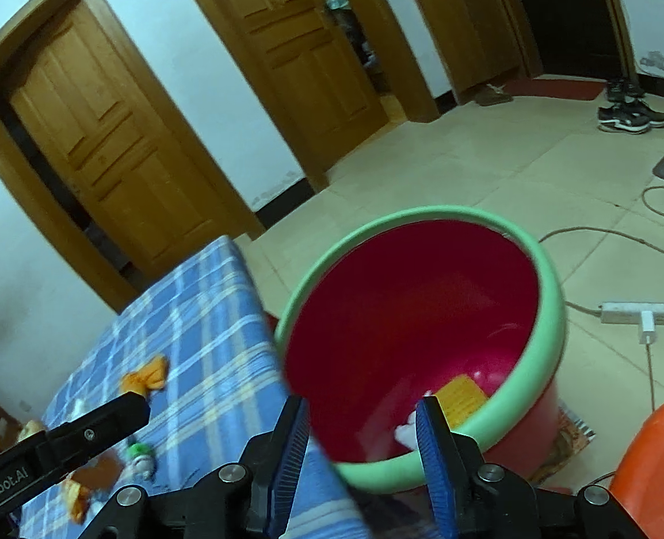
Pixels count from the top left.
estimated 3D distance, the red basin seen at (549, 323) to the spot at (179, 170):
2.08 m
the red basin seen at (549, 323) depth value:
0.17 m
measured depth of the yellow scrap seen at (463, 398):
0.39 m
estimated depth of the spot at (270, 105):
1.75 m
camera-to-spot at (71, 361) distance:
1.74 m
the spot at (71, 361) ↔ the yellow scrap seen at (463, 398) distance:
2.29 m
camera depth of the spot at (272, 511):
0.06 m
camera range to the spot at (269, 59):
1.85 m
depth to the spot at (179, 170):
1.88 m
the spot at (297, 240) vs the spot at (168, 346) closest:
The spot at (168, 346)
